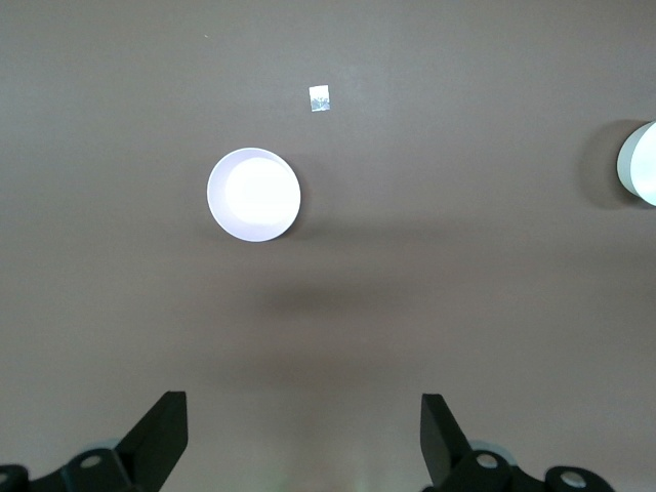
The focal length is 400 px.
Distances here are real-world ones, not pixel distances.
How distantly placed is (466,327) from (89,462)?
0.553m

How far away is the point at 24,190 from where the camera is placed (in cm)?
54.5

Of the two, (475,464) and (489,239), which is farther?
(489,239)

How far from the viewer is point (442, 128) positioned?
1.690 feet

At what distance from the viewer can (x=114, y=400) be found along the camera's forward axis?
0.631m

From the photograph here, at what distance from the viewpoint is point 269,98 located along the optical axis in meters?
0.510

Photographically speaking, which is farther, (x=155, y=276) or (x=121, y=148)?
(x=155, y=276)

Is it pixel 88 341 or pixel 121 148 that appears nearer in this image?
pixel 121 148

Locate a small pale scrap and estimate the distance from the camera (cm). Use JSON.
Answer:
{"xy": [319, 99], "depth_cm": 50.9}

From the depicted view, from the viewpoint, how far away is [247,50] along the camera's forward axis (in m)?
0.495

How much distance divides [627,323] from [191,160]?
667 millimetres

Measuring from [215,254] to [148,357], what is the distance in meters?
0.203

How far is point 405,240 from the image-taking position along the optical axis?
55.5 centimetres

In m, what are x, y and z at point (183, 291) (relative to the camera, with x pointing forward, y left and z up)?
(0.581, 0.216, -0.060)

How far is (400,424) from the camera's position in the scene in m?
0.631

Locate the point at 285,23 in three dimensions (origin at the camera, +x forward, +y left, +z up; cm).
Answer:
(48.6, 5.6, 28.0)

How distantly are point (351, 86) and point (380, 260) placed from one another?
0.235m

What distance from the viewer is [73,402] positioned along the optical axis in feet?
2.077
